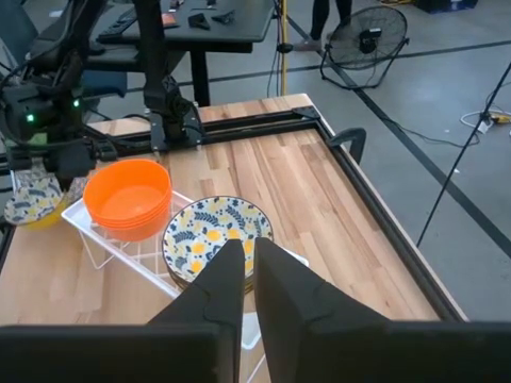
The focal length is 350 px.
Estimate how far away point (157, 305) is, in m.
0.573
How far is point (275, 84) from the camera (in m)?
2.795
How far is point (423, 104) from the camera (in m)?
2.531
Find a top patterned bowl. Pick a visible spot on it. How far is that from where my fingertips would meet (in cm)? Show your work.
Where the fingertips would meet: pixel (249, 252), depth ≈ 10.9 cm
Top patterned bowl: pixel (217, 219), depth ≈ 43.2 cm
Forward = object depth − fingertip depth = 43.2 − 10.9 = 32.3 cm
Right of the fingertips ≈ -0.8 cm
Down from the fingertips ≈ 1.4 cm
Total distance = √(forward² + right² + down²) = √(32.3² + (-0.8)² + 1.4²) = 32.3 cm
